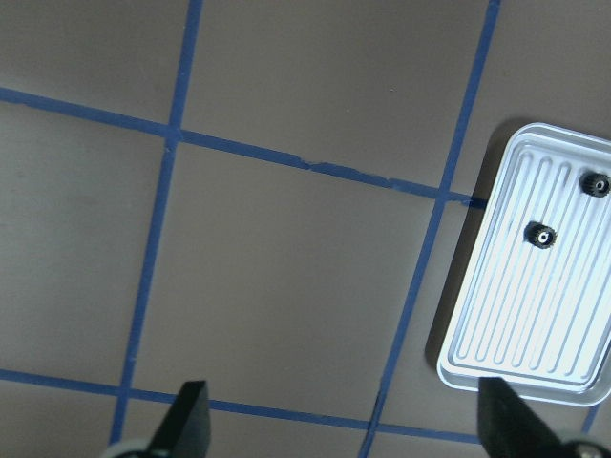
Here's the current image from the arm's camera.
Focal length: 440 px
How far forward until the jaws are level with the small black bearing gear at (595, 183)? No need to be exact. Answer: Roughly 10 inches ahead of the tips.
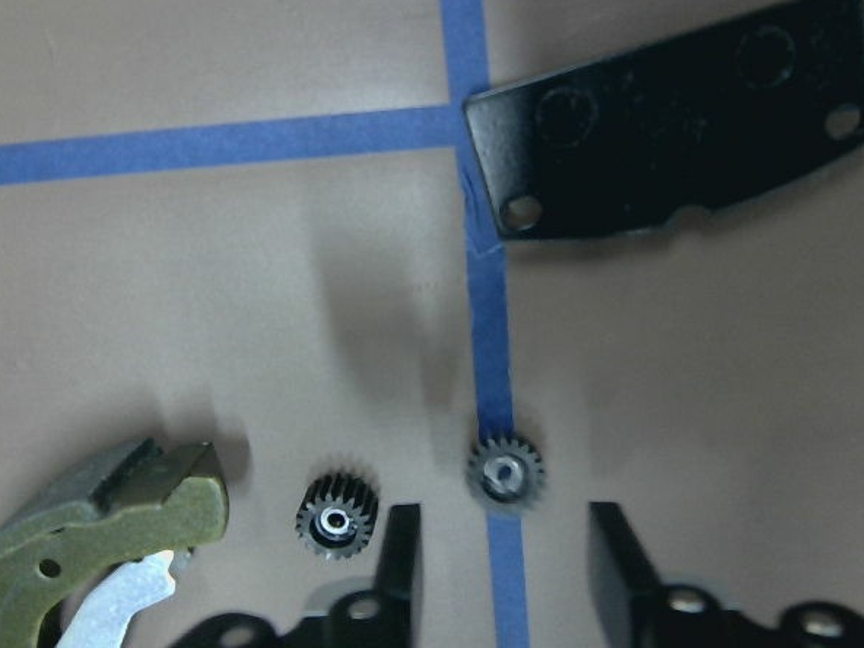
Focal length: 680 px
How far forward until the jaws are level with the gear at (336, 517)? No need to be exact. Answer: Roughly 1 inch ahead of the tips.
